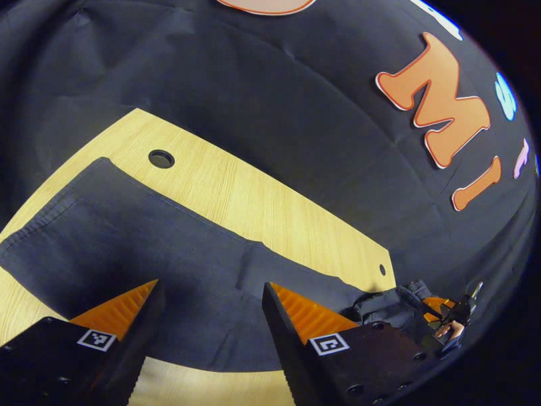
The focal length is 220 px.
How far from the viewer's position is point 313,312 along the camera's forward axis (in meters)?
0.116

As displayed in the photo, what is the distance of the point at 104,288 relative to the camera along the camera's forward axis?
0.183 m

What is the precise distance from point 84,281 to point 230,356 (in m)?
0.238

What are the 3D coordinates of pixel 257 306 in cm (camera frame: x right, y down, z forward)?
(-1.2, 19.9, 32.7)

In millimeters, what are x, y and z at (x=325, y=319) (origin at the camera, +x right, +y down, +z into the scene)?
(37, 76, 106)

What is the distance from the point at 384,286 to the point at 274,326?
2.648ft

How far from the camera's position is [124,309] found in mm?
87

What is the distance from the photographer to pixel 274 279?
1.284ft

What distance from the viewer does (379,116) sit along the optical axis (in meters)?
0.397

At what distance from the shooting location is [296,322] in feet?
0.344

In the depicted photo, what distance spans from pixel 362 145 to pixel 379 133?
0.057 metres

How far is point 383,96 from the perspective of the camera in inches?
14.36

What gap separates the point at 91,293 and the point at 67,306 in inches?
1.57

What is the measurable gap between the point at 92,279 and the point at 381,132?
60.4 centimetres

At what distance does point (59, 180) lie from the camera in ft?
0.704

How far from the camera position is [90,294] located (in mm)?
164

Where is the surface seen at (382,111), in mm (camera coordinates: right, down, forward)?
(262, -216, 386)
